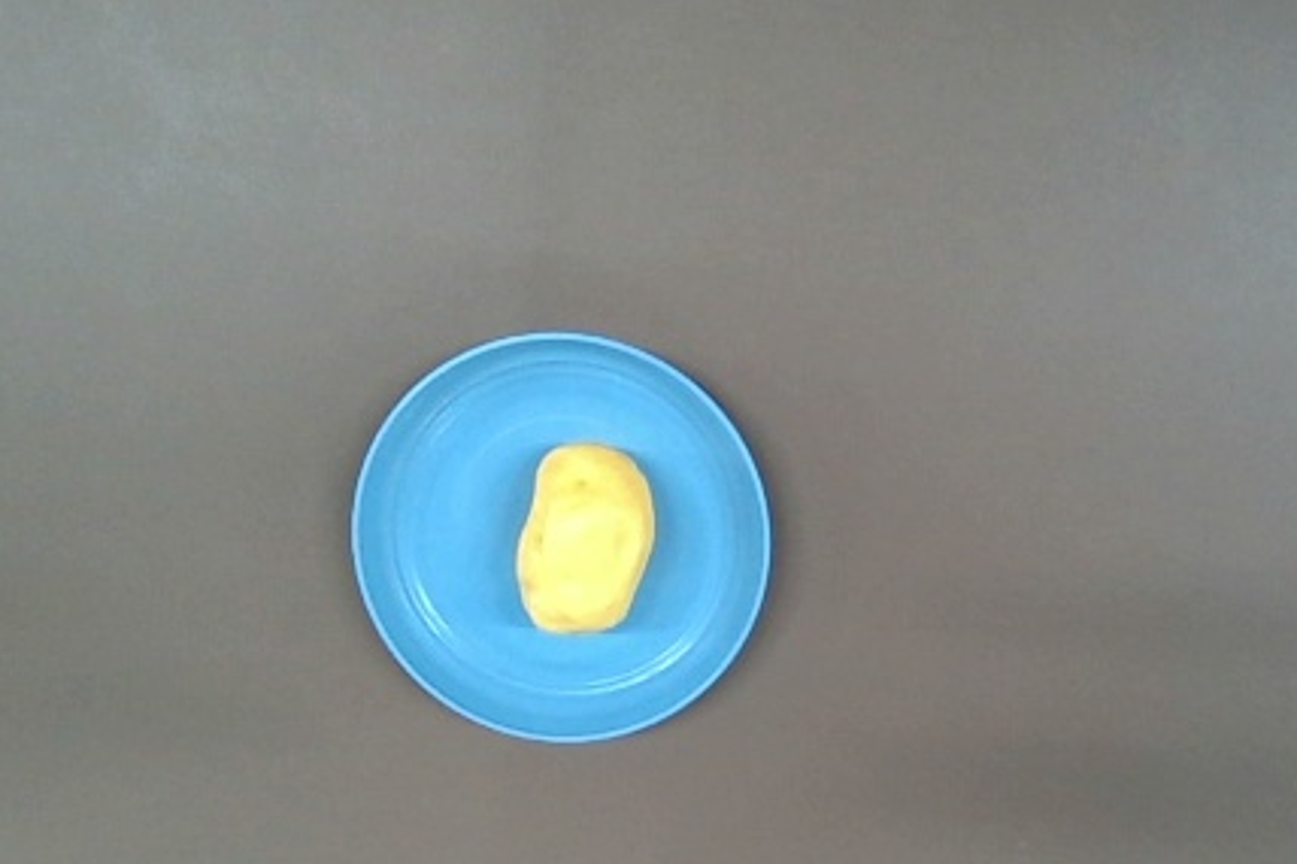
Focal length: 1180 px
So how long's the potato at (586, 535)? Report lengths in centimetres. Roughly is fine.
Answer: 9 cm
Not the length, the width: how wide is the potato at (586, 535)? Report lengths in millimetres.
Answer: 58 mm
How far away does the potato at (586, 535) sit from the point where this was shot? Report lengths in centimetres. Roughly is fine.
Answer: 53 cm
